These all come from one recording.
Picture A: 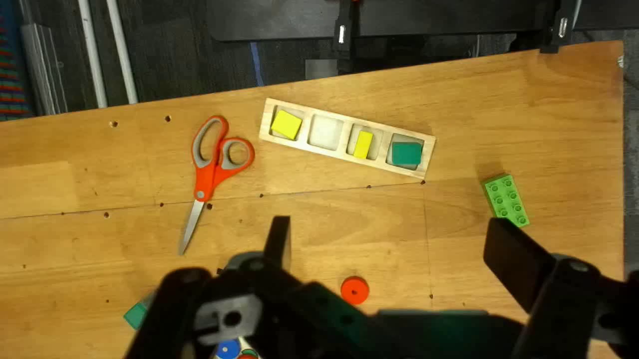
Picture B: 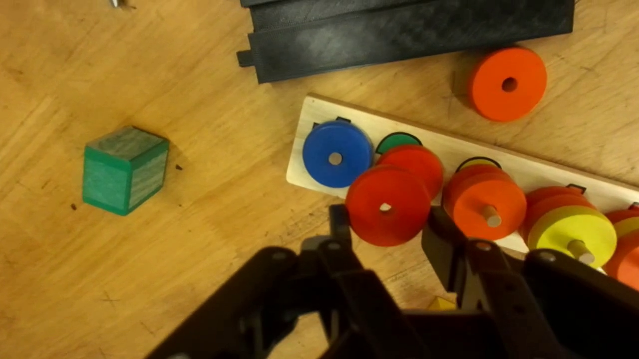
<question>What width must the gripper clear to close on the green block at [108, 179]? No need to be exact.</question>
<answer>The real-world width of the green block at [108, 179] is close to 0.05 metres.</answer>
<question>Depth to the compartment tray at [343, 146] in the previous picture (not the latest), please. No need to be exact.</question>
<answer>The distance between the lens and the compartment tray at [343, 146] in the previous picture (not the latest) is 0.46 metres.</answer>
